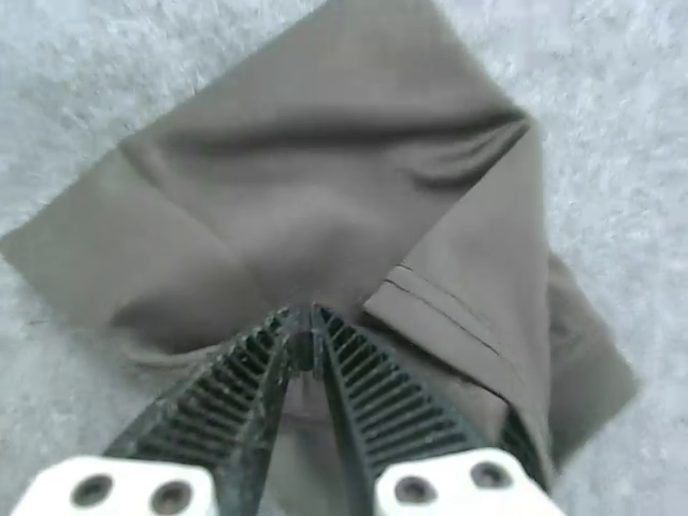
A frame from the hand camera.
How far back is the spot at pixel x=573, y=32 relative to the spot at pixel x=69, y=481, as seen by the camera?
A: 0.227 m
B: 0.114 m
B: 0.114 m
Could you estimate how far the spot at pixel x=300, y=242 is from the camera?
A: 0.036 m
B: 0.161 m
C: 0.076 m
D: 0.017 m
B: 0.161 m
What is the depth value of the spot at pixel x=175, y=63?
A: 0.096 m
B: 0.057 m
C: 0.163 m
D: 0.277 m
C: 0.163 m
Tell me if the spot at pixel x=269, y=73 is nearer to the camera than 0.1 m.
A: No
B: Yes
A: No
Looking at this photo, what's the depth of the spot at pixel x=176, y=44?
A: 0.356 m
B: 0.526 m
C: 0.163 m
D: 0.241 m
C: 0.163 m
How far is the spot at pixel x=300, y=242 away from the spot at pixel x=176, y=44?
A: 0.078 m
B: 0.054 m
A: 0.078 m
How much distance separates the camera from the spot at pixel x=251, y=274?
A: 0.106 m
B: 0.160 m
B: 0.160 m
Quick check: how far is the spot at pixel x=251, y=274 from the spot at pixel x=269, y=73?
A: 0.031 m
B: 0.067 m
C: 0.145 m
B: 0.067 m
